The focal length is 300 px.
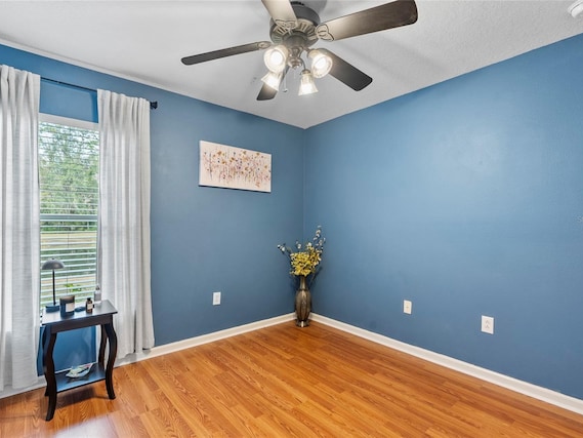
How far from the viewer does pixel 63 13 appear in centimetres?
180

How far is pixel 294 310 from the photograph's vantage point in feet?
12.6

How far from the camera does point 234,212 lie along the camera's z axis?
3305mm

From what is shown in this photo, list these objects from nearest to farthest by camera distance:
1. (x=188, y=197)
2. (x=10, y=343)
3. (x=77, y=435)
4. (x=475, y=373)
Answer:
(x=77, y=435) < (x=10, y=343) < (x=475, y=373) < (x=188, y=197)

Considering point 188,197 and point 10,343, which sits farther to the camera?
point 188,197

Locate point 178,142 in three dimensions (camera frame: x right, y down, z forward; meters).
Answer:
(-1.09, -0.74, 2.90)

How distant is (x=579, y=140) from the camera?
2.04 meters

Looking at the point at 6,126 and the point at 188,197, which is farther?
the point at 188,197

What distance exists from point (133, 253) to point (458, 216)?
2.75m

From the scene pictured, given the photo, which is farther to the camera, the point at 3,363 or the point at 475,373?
the point at 475,373

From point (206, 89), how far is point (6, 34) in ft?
4.54

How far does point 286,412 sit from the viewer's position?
6.42 ft

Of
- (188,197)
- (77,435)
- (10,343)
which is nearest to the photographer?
(77,435)

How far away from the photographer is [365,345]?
120 inches

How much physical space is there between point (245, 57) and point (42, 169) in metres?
1.72

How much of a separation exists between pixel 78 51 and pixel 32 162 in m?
0.87

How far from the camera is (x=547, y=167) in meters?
2.16

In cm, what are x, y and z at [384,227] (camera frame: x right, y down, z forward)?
(95, 8, 312)

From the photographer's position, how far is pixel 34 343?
208 cm

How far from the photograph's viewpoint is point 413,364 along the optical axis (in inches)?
104

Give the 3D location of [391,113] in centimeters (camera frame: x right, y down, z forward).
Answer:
(101, -106, 307)

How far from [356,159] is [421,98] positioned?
87cm

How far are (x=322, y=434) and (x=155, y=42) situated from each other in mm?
2740
